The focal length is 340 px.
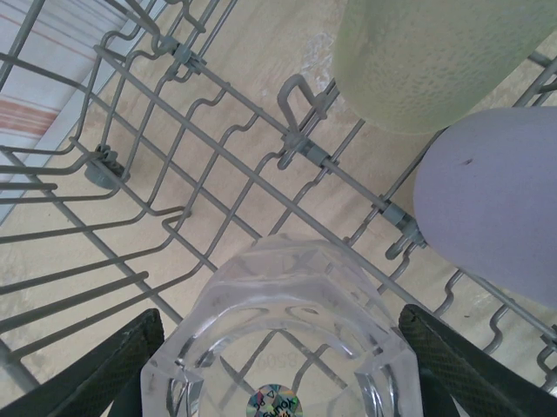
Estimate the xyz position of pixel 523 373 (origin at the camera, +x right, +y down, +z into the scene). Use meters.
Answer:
(0.156, 0.105, 0.211)

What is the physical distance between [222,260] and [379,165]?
0.461ft

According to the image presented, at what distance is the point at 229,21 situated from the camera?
0.853ft

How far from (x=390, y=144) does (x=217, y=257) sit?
0.157m

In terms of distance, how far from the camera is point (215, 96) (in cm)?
26.5

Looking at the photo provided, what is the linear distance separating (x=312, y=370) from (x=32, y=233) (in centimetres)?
35.7

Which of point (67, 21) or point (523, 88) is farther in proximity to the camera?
point (67, 21)

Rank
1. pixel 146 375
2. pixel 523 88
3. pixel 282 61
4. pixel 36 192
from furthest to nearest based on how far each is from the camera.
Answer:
1. pixel 36 192
2. pixel 282 61
3. pixel 523 88
4. pixel 146 375

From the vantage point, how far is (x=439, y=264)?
0.222 metres

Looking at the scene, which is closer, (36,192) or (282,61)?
(282,61)

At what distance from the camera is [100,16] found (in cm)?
28.8

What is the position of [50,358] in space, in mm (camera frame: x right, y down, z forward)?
(-224, 152, 334)

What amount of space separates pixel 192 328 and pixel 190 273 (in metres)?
0.207

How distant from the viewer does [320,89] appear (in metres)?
0.241

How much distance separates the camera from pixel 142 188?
0.962 feet

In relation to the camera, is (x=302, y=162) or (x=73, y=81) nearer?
(x=302, y=162)

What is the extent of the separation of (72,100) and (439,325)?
14.57 inches

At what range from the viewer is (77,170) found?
0.303 meters

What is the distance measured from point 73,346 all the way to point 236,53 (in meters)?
0.309

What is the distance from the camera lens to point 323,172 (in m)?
0.233

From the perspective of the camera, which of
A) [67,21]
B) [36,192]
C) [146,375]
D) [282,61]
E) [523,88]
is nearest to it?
[146,375]

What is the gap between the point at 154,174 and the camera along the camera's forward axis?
289 mm

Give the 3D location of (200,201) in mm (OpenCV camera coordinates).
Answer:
(-61, -4, 278)
